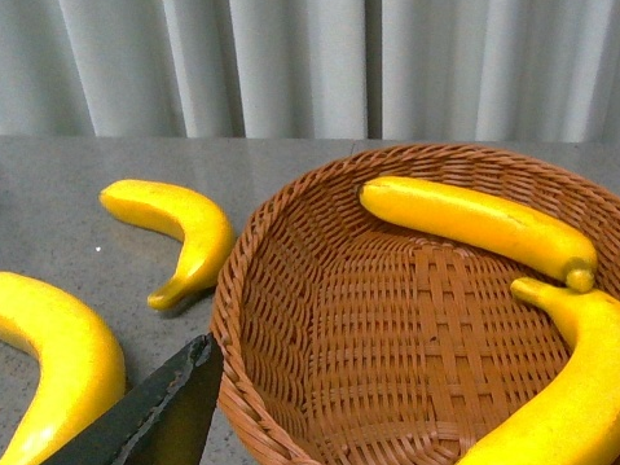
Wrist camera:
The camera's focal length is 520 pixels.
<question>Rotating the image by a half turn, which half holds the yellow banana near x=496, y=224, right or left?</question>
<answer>left</answer>
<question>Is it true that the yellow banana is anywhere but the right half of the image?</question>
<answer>no</answer>
